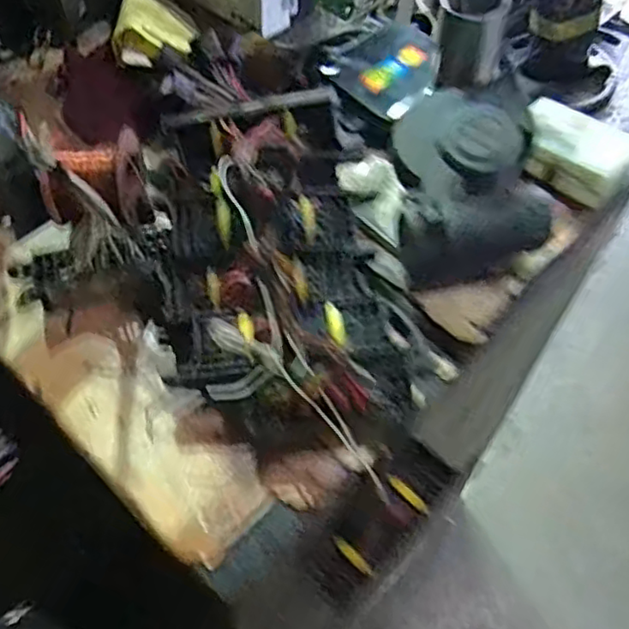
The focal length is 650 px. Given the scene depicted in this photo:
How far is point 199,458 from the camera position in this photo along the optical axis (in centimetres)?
44.8

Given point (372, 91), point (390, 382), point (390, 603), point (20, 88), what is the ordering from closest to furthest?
point (390, 382), point (372, 91), point (20, 88), point (390, 603)

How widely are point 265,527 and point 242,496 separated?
26 mm

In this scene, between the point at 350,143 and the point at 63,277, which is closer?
the point at 63,277

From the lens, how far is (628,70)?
1.997 meters

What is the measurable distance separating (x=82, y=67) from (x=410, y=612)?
3.401ft

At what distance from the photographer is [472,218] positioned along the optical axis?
1.566ft

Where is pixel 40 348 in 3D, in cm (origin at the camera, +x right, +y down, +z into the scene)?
(-21.6, 2.7, 49.9)

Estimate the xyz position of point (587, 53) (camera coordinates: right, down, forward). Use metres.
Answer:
(0.802, -0.766, 1.980)

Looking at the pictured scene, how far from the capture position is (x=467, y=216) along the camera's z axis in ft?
1.559

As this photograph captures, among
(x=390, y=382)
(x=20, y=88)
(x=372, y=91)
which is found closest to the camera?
(x=390, y=382)

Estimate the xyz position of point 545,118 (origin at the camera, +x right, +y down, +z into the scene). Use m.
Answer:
(0.200, -0.169, 0.578)

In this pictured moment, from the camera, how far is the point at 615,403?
1331 millimetres

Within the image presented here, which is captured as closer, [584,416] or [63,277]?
[63,277]

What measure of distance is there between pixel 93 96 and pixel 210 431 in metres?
0.388

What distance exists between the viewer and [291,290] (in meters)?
0.472

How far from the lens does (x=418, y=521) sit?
18.88 inches

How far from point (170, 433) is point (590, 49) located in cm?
198.3

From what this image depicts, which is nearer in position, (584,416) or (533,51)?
(584,416)

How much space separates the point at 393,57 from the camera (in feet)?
2.091

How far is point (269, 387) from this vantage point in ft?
1.422

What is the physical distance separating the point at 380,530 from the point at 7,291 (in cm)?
35.3

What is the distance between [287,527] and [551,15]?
1811 millimetres
